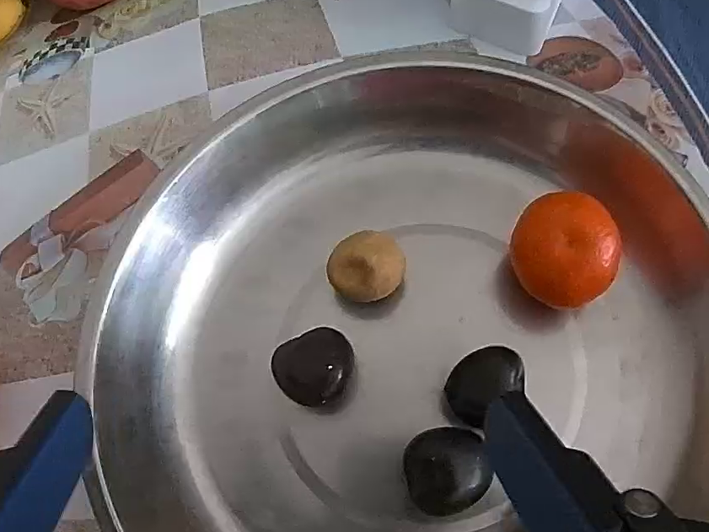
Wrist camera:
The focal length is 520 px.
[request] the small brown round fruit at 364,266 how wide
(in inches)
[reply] 1.0 inches
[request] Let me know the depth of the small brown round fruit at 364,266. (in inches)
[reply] 6.6 inches
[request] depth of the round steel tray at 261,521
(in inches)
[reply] 6.3 inches
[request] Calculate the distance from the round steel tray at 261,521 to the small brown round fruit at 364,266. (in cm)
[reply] 9.4 centimetres
